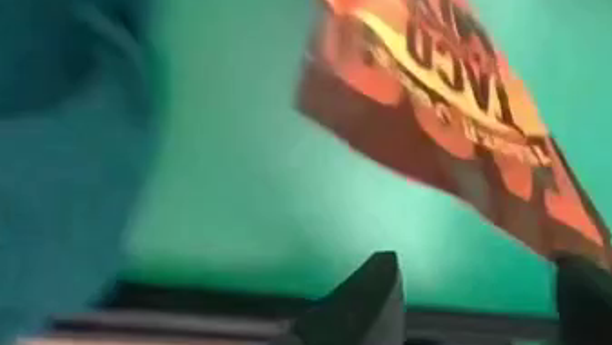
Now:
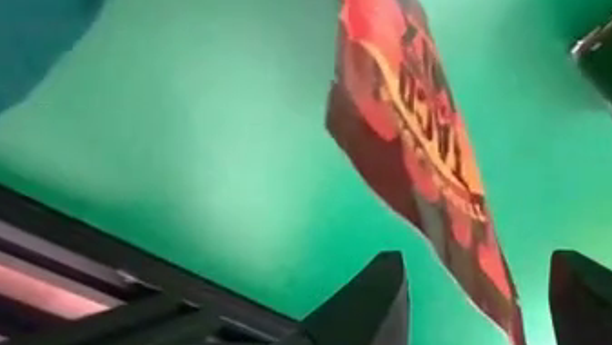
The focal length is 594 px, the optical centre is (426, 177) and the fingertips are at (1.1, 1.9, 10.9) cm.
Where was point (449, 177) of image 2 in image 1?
[493, 126]
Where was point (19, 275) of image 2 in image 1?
out of view
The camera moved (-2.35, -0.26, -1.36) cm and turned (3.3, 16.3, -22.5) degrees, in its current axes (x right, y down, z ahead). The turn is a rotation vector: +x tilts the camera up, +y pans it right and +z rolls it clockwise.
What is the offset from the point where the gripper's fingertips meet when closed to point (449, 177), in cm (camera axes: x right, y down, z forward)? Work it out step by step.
Same point in image 1: (493, 126)
Lens distortion: small
Corrected for the turn = (493, 126) rotated by (-3.3, -16.3, 22.5) degrees = (335, 156)
Shift in x = 335 − 449 = -114 px
Pixels from centre = 335 − 426 = -91 px
Depth = (focal length × move right − pixels from centre × move ahead) ÷ shift = (594 × (-2.35) − (-91) × (-1.36)) ÷ (-114) = (-1395.9 − 123.76) ÷ (-114) = -1519.66 ÷ (-114) = 13.3 cm
Right of the camera = (x − centre x) × depth ÷ focal length = (449 − 426) × 13.3 ÷ 594 = 0.5 cm
Down from the camera = (y − centre y) × depth ÷ focal length = (177 − 177) × 13.3 ÷ 594 = 0.0 cm
From the fingertips = (right, down, depth) − fingertips = (0.5, 0.0, 13.3) − (1.1, 1.9, 10.9) = (-0.6, -1.9, 2.4) cm
Would the fingertips close on that exact spot? no
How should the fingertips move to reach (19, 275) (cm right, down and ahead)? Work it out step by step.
Same point in image 1: out of view, so can't triangulate
Estimated depth ≈ 21.5 cm
Right of the camera ≈ -15.0 cm
Down from the camera ≈ 3.6 cm
From the fingertips = (right, down, depth) − fingertips = (-15.0, 3.6, 21.5) − (1.1, 1.9, 10.9) = (-16.1, 1.7, 10.6) cm
Would the fingertips close on that exact spot? no
